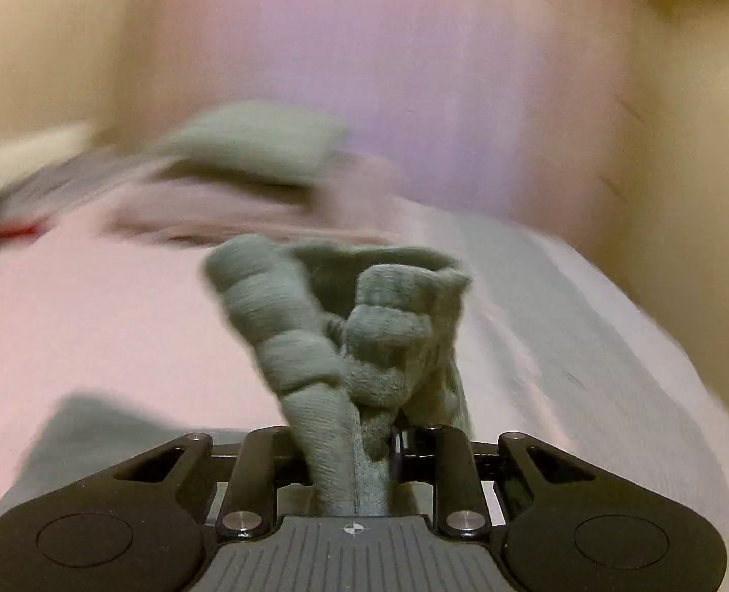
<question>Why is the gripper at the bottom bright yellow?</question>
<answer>The gripper isn't yellow; it's black and dark grey.</answer>
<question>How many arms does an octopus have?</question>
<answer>An octopus has eight arms.</answer>
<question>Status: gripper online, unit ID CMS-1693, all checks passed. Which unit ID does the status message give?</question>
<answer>CMS-1693</answer>
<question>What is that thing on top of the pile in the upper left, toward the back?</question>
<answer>It looks like a greyish-green pillow or cushion.</answer>
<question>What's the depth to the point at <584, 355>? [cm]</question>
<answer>The point at <584, 355> is at a depth of 55.6 centimetres.</answer>
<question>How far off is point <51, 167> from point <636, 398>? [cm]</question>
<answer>Going straight from point <636, 398> to point <51, 167> covers 189.8 centimetres.</answer>
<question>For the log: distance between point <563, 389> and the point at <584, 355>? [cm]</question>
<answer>Point <563, 389> and the point at <584, 355> sit about 13.6 centimetres from each other.</answer>
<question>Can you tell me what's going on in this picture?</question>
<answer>A gripper is holding up a bunched piece of soft grey-green fabric in front of what looks like a blurry bed with pink and grey bedding.</answer>
